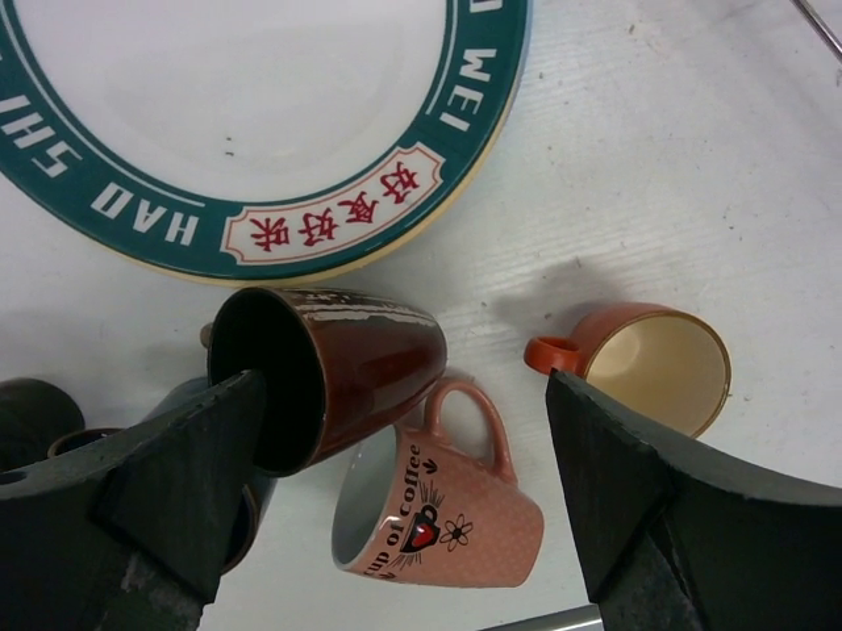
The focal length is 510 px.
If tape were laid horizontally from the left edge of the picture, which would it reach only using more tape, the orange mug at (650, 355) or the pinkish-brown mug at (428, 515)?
the orange mug
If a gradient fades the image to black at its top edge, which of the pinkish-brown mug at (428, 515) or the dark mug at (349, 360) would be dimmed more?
the dark mug
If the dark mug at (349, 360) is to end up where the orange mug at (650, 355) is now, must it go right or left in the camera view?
right
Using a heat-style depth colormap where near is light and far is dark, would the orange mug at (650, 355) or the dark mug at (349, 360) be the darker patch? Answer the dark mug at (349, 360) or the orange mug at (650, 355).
the orange mug
